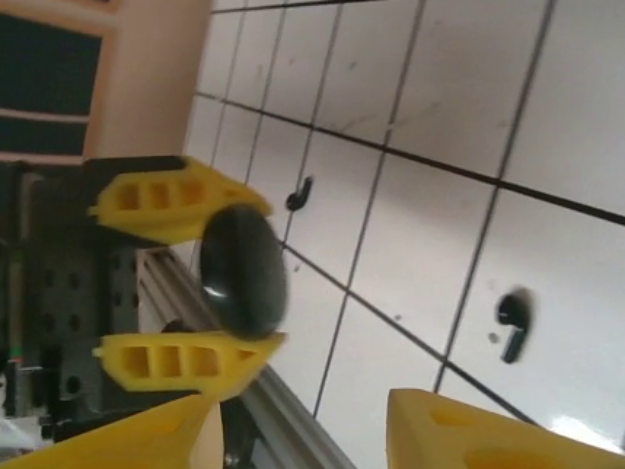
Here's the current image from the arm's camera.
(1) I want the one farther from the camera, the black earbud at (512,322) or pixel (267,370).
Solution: pixel (267,370)
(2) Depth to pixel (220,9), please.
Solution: 666 mm
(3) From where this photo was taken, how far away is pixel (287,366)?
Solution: 461 mm
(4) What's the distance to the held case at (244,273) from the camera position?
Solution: 191 mm
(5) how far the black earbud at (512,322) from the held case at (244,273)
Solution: 147 mm
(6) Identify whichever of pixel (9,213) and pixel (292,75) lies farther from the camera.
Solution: pixel (292,75)
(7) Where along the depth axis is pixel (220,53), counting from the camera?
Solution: 651 mm
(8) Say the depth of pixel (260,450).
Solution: 486 mm
